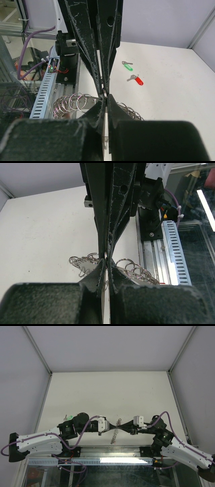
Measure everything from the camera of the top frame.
[request] How far must I push the gripper forward so the fingertips line up with the red-headed key @ (138, 81)?
[reply] 26.1cm.
[request] Looking at the image, how far left or right of the fingertips is the red-headed key @ (138, 81)?
[reply] Right 12.5cm.
